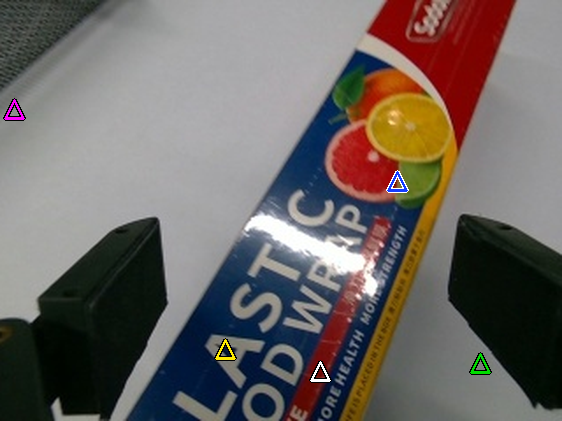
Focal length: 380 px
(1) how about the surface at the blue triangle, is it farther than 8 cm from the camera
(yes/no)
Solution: yes
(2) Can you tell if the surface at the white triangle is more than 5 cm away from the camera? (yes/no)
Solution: yes
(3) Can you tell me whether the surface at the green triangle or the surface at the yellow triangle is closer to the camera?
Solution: Should be the surface at the yellow triangle.
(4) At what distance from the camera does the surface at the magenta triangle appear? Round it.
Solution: I'd say 22 cm.
